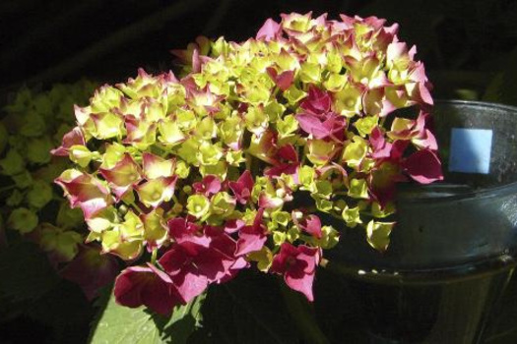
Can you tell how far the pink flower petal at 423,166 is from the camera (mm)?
Roughly 577 mm
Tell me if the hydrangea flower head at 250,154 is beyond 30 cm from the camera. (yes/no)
Yes
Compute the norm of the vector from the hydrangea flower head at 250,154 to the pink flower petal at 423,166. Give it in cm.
Roughly 7.5 cm
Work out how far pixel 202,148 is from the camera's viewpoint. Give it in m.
Roughly 0.573 m
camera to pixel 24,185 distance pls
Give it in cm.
Roughly 66.0 cm
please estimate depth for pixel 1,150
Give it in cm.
Roughly 67.6 cm
